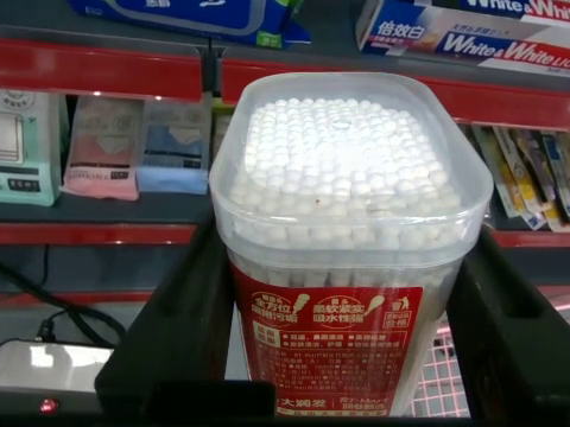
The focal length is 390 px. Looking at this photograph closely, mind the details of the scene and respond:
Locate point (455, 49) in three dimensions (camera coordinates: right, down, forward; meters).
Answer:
(0.151, -0.146, 0.342)

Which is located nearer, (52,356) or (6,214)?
(6,214)

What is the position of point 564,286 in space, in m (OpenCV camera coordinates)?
(0.846, 0.222, 1.148)

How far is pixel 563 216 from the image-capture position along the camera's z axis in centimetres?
81.8

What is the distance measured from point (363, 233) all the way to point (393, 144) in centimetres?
3.3

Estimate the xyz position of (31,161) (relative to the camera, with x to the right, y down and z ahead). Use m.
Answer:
(-0.407, -0.082, 0.640)

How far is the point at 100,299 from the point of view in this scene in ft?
3.49

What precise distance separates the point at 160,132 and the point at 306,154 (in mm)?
669

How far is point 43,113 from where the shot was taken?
62.6 centimetres

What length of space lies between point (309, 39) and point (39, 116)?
0.50 m

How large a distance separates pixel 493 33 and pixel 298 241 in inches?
13.45

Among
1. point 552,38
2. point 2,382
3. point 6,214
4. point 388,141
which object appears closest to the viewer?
point 388,141

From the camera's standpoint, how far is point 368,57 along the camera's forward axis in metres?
0.34

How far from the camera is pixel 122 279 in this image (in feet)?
3.48

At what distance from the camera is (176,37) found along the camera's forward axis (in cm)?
31.3

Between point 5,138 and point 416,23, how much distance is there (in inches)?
24.64

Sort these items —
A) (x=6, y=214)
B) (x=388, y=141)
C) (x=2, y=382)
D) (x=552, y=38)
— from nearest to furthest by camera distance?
(x=388, y=141), (x=552, y=38), (x=6, y=214), (x=2, y=382)

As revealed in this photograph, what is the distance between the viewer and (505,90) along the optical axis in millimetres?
365

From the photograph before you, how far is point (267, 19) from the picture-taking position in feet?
0.99

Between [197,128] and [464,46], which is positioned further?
[197,128]

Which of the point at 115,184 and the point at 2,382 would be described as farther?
the point at 2,382

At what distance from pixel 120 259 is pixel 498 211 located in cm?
93.7

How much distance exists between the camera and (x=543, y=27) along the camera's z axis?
326 mm
